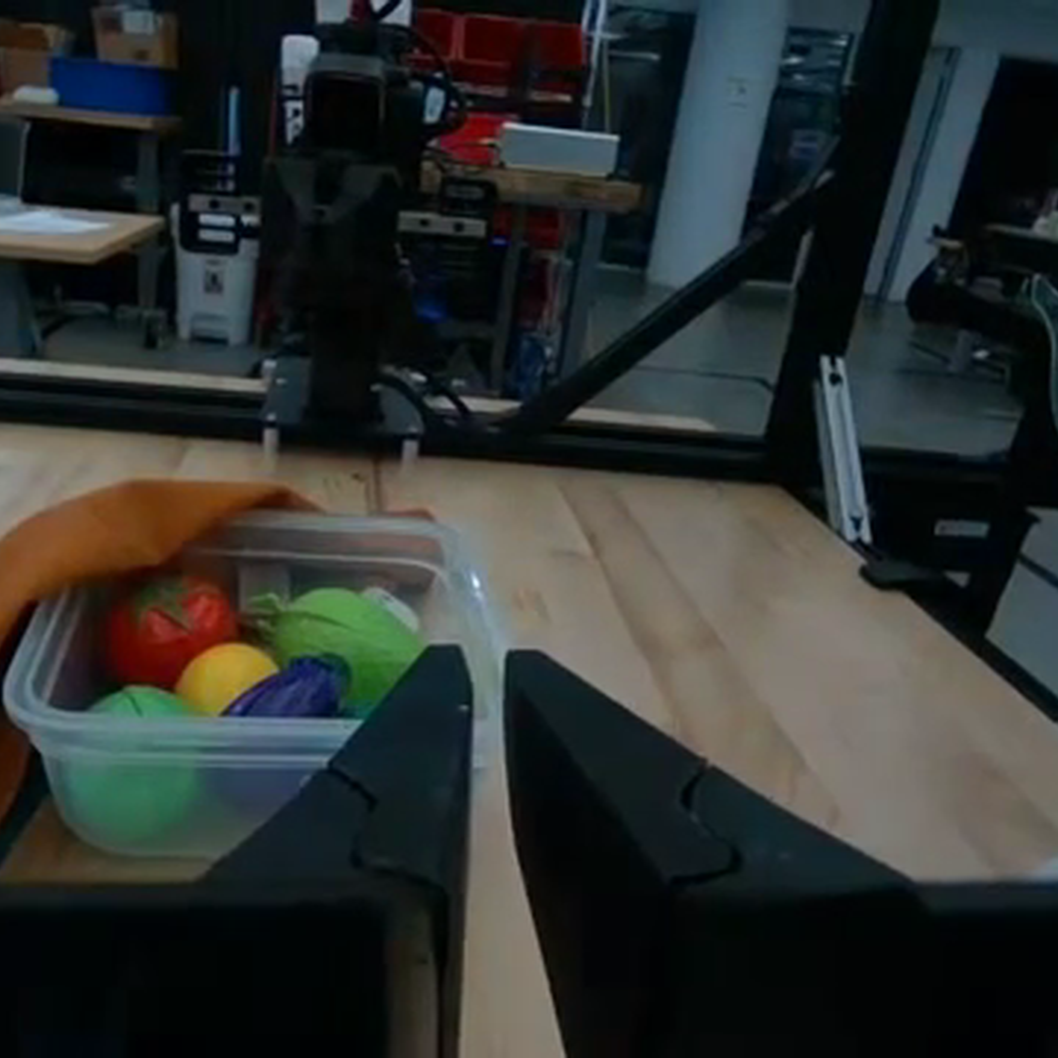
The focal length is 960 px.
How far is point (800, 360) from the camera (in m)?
0.722
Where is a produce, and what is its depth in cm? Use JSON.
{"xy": [324, 627], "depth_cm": 39.0}
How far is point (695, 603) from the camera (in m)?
0.558
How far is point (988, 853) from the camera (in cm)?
37.5
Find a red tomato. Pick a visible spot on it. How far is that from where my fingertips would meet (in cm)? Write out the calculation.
Where the fingertips would meet: at (488, 704), depth ≈ 11.0 cm
Red tomato: at (174, 618), depth ≈ 38.3 cm
Ahead = object depth - fingertip depth = 38.3 - 11.0 = 27.3 cm
Right of the fingertips ≈ -10.1 cm
Down from the fingertips ≈ 1.3 cm
Total distance = sqrt(ahead^2 + right^2 + down^2) = sqrt(27.3^2 + (-10.1)^2 + 1.3^2) = 29.1 cm
